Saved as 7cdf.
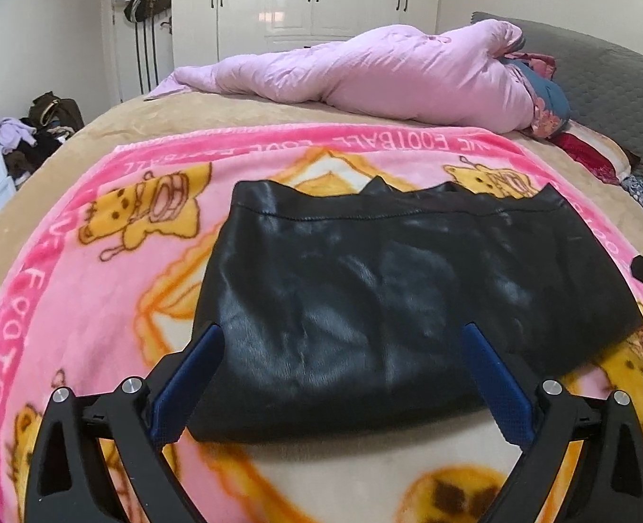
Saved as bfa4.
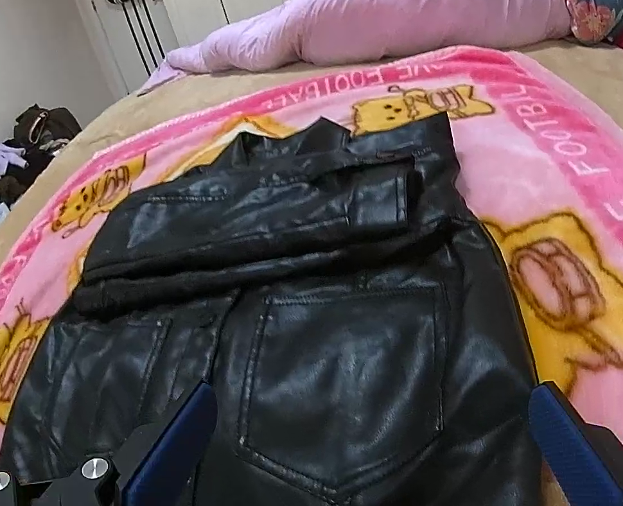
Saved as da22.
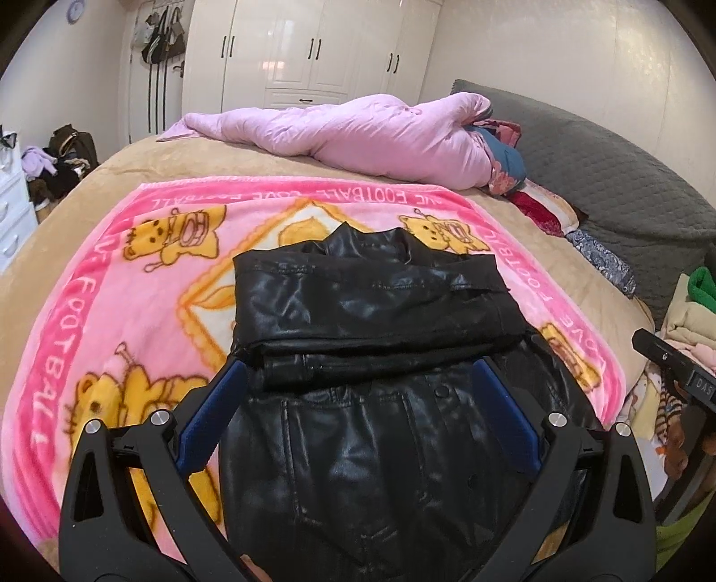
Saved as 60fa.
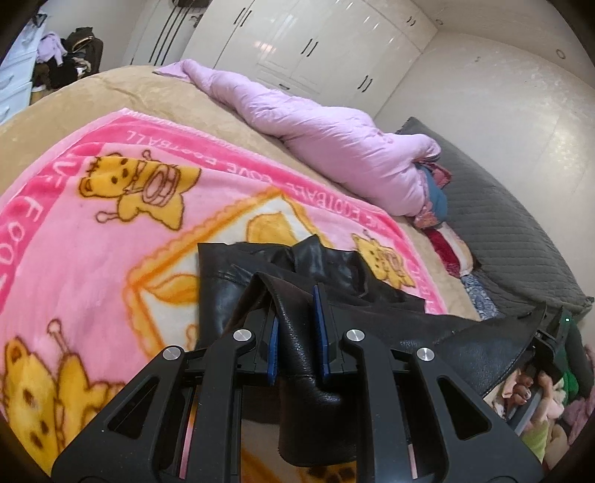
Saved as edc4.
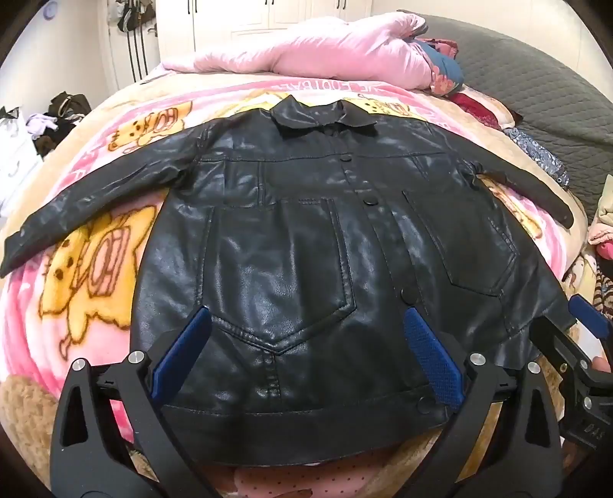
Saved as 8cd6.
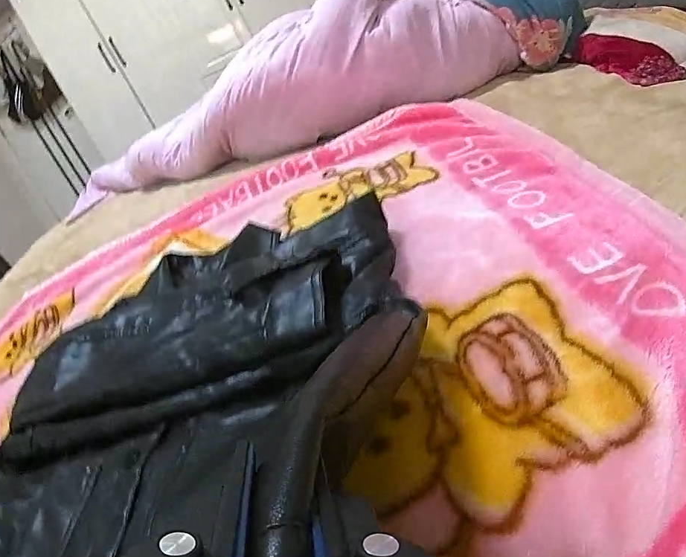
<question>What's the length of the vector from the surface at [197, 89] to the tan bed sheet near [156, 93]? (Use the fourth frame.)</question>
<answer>approx. 36.2 cm</answer>
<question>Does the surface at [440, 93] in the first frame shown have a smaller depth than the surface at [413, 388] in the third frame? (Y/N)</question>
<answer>N</answer>
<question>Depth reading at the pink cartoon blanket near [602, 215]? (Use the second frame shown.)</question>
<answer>approx. 27.7 cm</answer>
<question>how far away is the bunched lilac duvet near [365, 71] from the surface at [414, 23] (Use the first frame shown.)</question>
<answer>approx. 219.1 cm</answer>
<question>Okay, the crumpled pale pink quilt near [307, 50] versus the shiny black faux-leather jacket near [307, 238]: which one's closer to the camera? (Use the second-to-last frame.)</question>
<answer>the shiny black faux-leather jacket</answer>
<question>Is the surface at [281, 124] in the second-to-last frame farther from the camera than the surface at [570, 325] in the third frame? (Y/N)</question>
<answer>N</answer>
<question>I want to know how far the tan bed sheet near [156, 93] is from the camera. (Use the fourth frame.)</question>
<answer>approx. 65.8 cm</answer>
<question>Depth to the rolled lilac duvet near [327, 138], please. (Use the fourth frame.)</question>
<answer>approx. 75.3 cm</answer>
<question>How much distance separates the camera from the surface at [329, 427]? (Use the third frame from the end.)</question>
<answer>approx. 6.3 cm</answer>
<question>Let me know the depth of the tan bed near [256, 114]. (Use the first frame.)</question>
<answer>approx. 74.4 cm</answer>
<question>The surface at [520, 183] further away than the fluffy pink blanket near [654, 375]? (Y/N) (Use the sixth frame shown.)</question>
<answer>Y</answer>
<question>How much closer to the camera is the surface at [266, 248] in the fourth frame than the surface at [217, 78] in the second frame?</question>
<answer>89.0 cm</answer>
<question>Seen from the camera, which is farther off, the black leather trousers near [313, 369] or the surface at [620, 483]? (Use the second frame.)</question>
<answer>the black leather trousers near [313, 369]</answer>
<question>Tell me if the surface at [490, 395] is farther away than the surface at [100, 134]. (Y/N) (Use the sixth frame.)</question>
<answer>N</answer>
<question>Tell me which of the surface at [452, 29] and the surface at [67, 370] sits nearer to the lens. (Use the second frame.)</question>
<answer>the surface at [67, 370]</answer>
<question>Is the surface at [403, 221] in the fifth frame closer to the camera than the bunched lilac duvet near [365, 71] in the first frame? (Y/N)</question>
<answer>Y</answer>
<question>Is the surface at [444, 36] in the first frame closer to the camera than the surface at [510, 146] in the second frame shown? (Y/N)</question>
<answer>N</answer>
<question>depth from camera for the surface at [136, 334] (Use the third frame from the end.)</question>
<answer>approx. 17.7 cm</answer>
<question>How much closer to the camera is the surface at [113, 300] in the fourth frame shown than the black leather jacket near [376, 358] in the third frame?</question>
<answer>11.6 cm</answer>
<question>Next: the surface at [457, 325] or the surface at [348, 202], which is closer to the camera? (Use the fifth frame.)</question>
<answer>the surface at [457, 325]</answer>
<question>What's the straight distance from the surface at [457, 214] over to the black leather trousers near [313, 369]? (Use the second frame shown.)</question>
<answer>approx. 16.9 cm</answer>
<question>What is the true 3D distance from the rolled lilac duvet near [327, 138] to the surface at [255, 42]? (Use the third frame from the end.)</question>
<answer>approx. 193.4 cm</answer>
